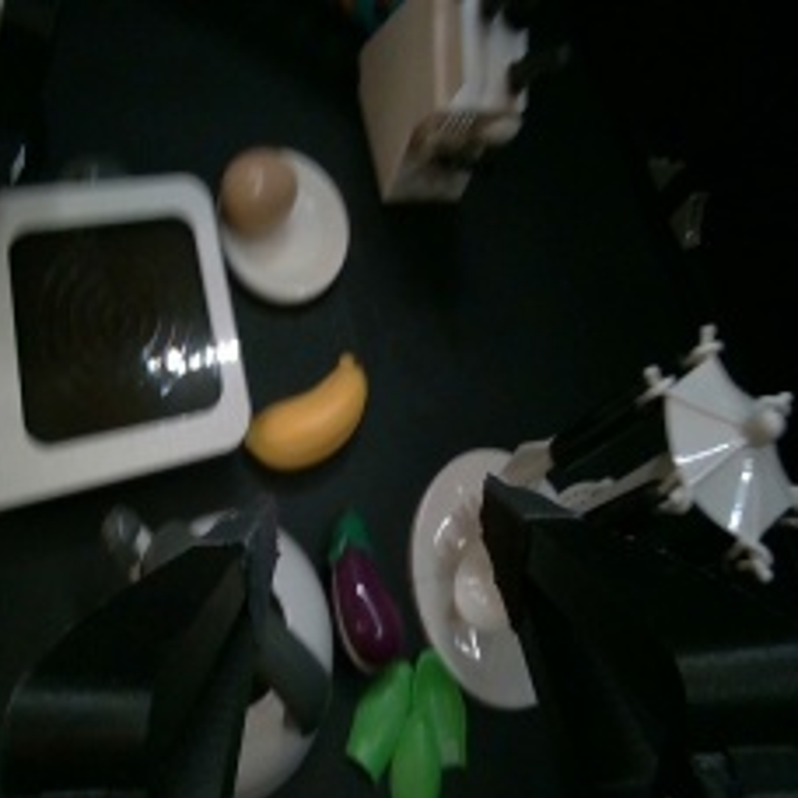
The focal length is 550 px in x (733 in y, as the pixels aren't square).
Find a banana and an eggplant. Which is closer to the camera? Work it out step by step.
Banana: pixel (313, 414), depth ≈ 39.2 cm
Eggplant: pixel (369, 596), depth ≈ 35.1 cm
Comparison: 35.1 < 39.2
Closer: eggplant
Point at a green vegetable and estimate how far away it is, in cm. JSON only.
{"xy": [414, 743], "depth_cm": 36.5}
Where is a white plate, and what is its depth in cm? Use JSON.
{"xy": [432, 572], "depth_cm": 40.5}
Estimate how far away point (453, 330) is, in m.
0.476
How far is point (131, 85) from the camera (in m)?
0.457
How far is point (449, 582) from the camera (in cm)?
40.5
